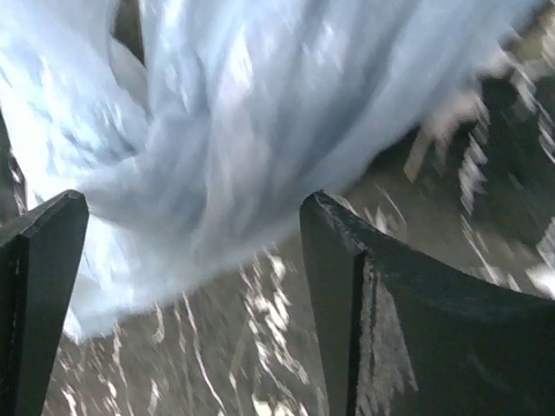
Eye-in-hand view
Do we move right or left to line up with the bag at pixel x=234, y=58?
Right.
